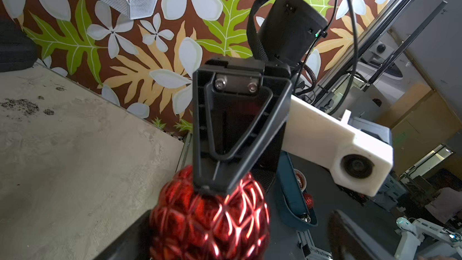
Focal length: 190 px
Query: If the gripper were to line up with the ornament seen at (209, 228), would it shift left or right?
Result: left
